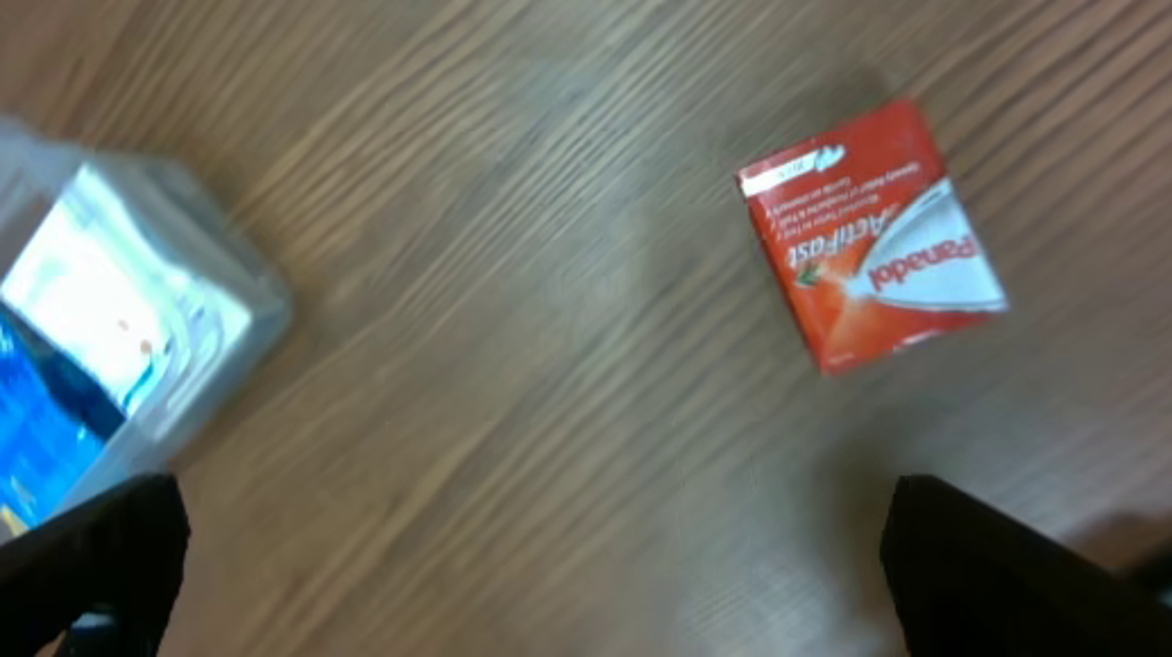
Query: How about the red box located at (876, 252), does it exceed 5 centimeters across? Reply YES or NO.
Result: YES
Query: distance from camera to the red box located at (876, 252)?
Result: 27.8 centimeters from the camera.
